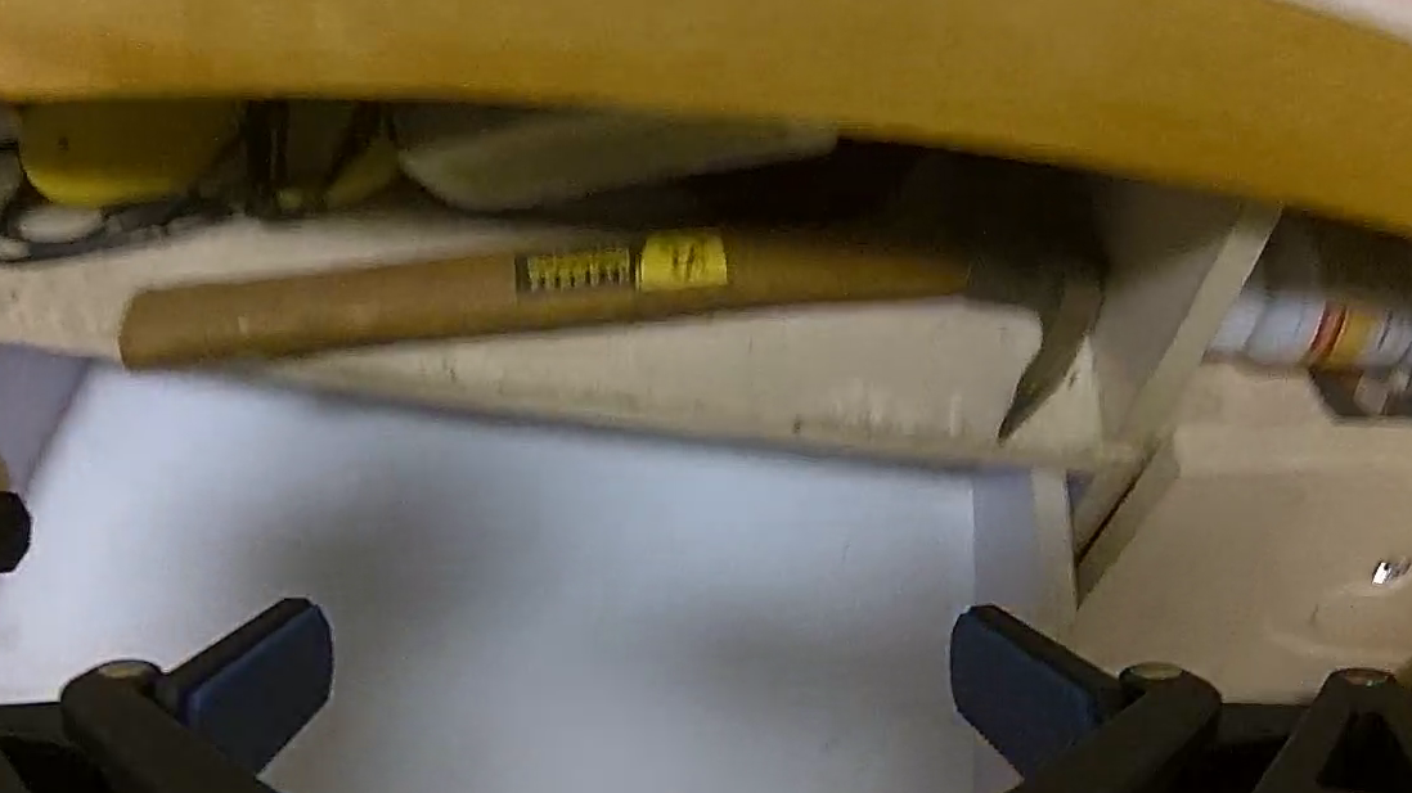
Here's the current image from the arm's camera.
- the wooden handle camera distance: 299 millimetres
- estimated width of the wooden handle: 25 millimetres
